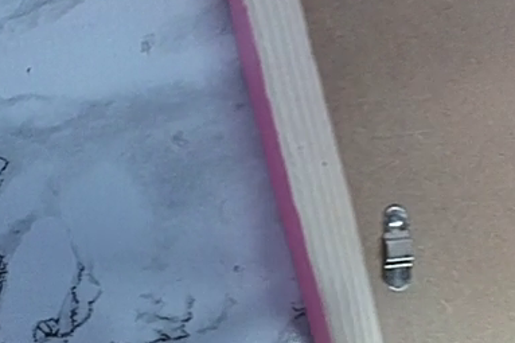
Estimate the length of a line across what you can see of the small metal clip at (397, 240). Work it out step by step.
True span ≈ 2.5 cm
Edges: (396, 204), (399, 290)
Span in pixels = √((399 − 396)² + (290 − 204)²) = 86 px
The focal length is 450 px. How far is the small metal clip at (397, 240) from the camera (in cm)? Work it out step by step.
Distance = focal length × true span / span in pixels = 450 × 2.5 / 86 = 13.1 cm
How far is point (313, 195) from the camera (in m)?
0.111
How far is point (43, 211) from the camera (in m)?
0.109
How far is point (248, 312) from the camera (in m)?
0.125
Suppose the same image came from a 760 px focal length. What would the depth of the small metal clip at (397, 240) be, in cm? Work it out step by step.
Distance = focal length × true span / span in pixels = 760 × 2.5 / 86 = 22.1 cm
